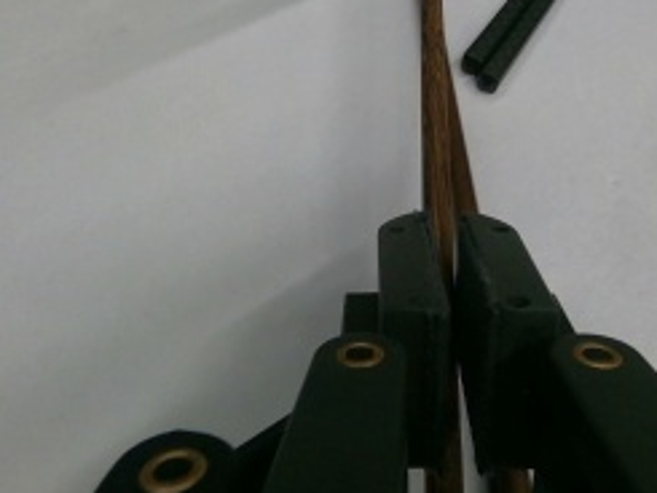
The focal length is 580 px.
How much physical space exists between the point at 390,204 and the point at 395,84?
4.0 cm

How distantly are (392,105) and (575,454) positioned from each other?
11.6 centimetres

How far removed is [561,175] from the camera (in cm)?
14.9

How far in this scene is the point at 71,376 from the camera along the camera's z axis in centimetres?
12.8

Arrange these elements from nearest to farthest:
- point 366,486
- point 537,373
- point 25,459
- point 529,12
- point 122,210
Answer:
point 366,486 < point 537,373 < point 25,459 < point 122,210 < point 529,12

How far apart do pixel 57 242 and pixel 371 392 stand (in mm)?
105

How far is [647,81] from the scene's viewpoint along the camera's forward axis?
0.163 m

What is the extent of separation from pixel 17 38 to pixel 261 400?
0.126m

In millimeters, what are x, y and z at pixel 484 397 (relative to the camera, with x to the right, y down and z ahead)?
(21, 20, 77)

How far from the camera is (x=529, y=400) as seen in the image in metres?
0.076

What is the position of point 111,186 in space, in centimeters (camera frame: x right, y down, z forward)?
(-5.3, -1.5, 14.9)

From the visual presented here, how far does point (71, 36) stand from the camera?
17.2 centimetres

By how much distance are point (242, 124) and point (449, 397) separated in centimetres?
10.0

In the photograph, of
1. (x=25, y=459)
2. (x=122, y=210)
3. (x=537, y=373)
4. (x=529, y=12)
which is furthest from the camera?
(x=529, y=12)

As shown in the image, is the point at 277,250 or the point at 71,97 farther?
the point at 71,97

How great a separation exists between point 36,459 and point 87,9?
0.411ft

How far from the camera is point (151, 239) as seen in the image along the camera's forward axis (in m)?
0.142

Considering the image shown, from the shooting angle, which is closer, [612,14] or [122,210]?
[122,210]

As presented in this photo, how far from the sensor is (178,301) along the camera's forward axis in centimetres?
13.5

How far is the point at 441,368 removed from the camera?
0.077m

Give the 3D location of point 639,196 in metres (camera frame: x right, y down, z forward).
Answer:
(0.082, -0.013, 0.145)

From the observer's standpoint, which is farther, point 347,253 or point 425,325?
point 347,253

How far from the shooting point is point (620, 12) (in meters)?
0.177
